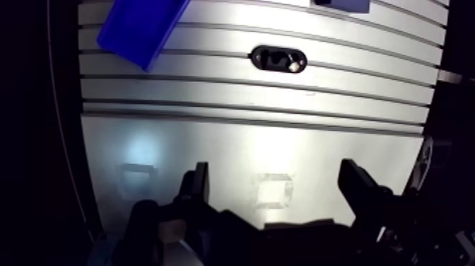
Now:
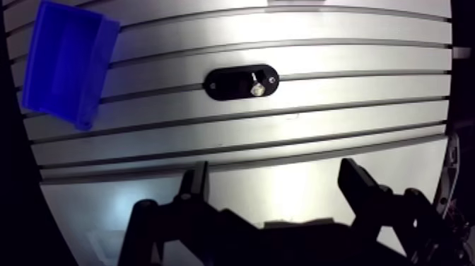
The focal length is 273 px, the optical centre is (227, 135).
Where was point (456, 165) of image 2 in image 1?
[427, 162]
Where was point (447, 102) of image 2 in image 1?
[427, 109]
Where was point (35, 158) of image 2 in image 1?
[81, 91]
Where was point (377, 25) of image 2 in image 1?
[385, 39]
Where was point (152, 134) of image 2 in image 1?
[199, 85]
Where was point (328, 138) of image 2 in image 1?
[332, 115]
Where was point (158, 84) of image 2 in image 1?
[214, 47]
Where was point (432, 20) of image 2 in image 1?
[427, 44]
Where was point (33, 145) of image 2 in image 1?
[83, 79]
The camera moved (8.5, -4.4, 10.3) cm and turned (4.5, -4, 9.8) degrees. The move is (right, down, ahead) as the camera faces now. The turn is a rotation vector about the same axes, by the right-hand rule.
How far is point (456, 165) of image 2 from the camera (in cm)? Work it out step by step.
Match in image 1: (427, 162)
Lens distortion: too large to triangulate
Estimated depth ≈ 41.4 cm
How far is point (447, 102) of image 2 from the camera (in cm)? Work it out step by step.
Match in image 1: (427, 109)
Lens distortion: too large to triangulate
Estimated depth ≈ 39.5 cm
